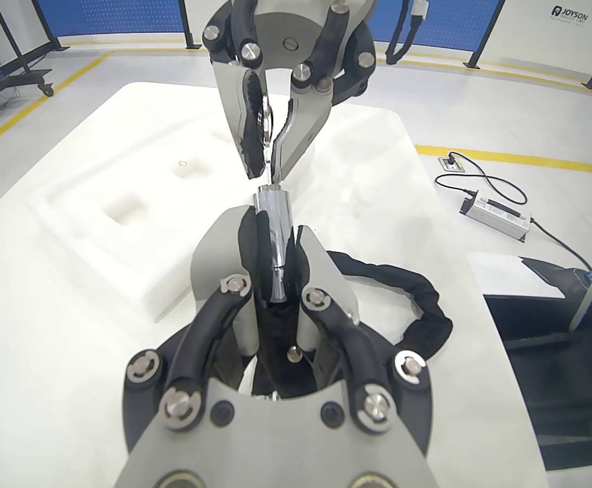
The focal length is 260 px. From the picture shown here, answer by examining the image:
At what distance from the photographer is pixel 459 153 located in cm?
154.3

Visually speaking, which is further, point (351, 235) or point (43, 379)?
point (351, 235)

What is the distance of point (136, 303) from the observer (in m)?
0.20

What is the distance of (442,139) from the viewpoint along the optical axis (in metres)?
1.64

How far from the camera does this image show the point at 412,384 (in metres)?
0.07

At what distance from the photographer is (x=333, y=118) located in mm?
502

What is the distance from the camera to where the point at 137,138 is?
328 millimetres

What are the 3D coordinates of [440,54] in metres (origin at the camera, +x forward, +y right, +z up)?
(2.433, 1.421, 1.851)

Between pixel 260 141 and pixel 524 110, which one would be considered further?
pixel 524 110

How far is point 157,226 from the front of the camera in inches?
9.84

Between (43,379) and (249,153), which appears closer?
(249,153)

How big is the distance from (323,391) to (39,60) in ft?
12.59

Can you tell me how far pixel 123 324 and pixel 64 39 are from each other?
3.84 m

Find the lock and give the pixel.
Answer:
(273, 249)

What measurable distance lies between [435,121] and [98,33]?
10.873 ft

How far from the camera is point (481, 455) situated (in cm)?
19.8

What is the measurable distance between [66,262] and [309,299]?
11.48 inches

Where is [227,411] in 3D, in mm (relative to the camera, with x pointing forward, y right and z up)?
(62, -16, -40)
